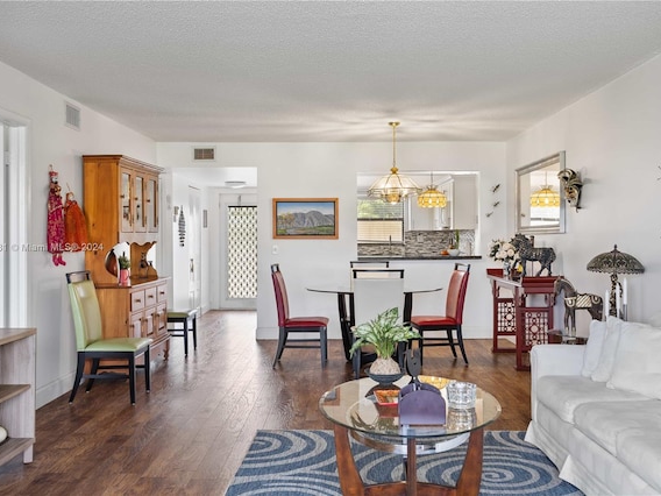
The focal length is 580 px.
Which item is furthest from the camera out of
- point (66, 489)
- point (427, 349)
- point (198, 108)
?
point (427, 349)

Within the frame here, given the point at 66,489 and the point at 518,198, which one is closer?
the point at 66,489

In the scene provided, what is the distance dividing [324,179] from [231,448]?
436 centimetres

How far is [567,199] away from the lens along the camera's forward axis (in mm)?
5310

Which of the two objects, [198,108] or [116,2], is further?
[198,108]

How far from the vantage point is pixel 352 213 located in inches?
287

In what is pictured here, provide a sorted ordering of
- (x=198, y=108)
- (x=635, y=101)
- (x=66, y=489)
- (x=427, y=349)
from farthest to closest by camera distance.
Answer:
(x=427, y=349)
(x=198, y=108)
(x=635, y=101)
(x=66, y=489)

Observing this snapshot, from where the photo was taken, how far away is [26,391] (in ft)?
10.6

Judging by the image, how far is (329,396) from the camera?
290 centimetres

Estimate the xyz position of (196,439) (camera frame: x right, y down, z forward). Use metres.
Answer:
(-0.85, 1.21, 3.65)

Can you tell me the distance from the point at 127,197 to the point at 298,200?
2.42 m

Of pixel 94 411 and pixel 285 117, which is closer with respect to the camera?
pixel 94 411

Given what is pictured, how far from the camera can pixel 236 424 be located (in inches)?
156

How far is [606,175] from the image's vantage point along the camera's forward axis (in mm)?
4631

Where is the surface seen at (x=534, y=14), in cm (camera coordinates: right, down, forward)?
(112, -129, 320)

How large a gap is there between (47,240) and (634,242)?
4486 millimetres

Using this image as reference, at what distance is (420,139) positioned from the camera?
278 inches

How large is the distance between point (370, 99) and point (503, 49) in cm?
151

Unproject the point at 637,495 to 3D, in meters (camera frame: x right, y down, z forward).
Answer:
(1.22, 0.98, 2.31)

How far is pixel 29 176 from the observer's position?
14.3ft

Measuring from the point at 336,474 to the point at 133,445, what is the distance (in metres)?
1.33

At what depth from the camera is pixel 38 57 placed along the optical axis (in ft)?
12.9

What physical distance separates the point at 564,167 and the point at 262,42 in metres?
3.24
